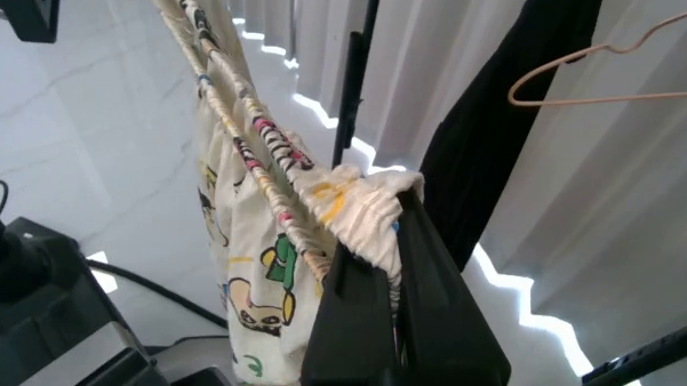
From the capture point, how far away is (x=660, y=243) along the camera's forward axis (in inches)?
31.98

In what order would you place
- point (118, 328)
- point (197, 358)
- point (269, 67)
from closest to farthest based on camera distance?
point (118, 328)
point (197, 358)
point (269, 67)

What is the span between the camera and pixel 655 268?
83.7cm

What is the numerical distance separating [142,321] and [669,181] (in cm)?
130.7

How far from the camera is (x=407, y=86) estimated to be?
4.202 feet

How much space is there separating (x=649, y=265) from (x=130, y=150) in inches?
65.32

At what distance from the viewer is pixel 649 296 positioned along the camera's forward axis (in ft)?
2.848

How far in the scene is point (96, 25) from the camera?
6.281 feet

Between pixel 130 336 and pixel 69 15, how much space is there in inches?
85.26

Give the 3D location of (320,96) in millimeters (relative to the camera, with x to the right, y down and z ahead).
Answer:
(-105, -434, 1664)

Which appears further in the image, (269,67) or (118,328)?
(269,67)

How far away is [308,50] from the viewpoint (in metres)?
1.632

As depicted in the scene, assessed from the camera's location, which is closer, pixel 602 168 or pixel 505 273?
pixel 602 168

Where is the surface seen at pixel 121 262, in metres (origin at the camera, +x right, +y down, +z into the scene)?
(-0.661, 0.206, 1.092)

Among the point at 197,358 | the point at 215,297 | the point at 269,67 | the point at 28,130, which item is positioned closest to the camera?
the point at 197,358

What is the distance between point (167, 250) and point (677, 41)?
134.6cm

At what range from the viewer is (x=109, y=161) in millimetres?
1335

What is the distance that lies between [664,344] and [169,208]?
1282 mm

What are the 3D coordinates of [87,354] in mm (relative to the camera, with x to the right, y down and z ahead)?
(-339, 214, 481)

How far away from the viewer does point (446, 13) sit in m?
1.082

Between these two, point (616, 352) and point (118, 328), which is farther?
point (616, 352)

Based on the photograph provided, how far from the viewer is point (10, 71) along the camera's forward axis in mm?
1563

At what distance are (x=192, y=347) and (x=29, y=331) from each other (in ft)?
0.954
